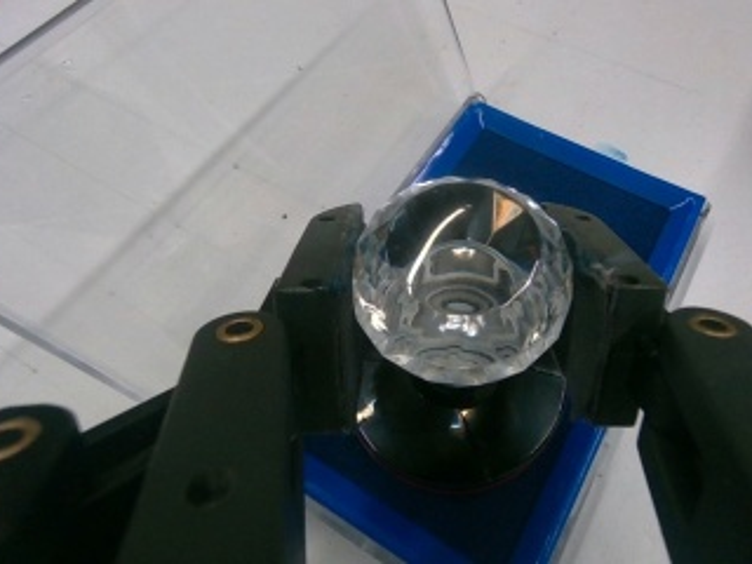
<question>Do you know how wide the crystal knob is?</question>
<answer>roughly 0.037 m</answer>
